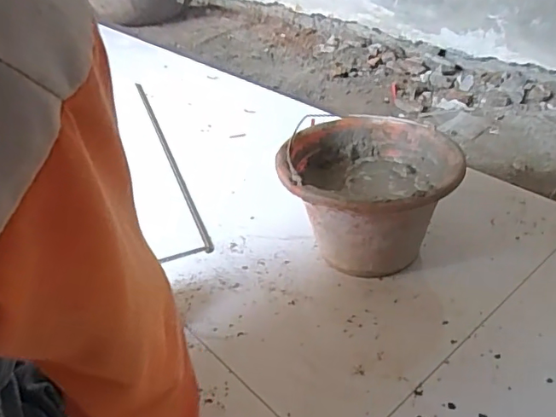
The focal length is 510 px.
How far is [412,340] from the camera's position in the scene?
642 mm

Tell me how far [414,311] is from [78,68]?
611 mm

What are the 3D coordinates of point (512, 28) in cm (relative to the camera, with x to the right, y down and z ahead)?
(68.2, -52.2, 142.2)

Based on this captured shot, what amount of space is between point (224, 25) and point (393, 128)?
5.633 feet

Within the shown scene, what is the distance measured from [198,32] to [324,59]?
766 millimetres

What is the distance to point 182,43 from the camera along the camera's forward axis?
2.293 m

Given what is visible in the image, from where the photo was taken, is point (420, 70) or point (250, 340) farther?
point (420, 70)

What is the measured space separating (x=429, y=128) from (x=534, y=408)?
429 millimetres

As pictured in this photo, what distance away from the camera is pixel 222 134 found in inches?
49.29

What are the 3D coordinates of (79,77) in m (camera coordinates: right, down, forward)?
(-0.058, -0.039, 0.159)

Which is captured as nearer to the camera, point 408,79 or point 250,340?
point 250,340

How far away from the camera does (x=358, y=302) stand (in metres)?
0.712

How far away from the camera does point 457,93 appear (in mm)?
1466

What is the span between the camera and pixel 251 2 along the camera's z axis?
2456 millimetres

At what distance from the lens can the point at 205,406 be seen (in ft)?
1.967

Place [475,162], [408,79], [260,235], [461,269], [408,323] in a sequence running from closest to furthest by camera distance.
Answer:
[408,323] → [461,269] → [260,235] → [475,162] → [408,79]

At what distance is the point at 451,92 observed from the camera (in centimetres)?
149.0

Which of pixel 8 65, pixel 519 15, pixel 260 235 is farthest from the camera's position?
pixel 519 15

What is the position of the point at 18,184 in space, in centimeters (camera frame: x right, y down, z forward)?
(-7.0, -0.6, 14.9)

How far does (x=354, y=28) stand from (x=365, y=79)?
0.461 metres

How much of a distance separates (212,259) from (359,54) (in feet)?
3.965

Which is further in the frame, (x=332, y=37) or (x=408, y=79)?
(x=332, y=37)

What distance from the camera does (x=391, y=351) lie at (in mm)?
630
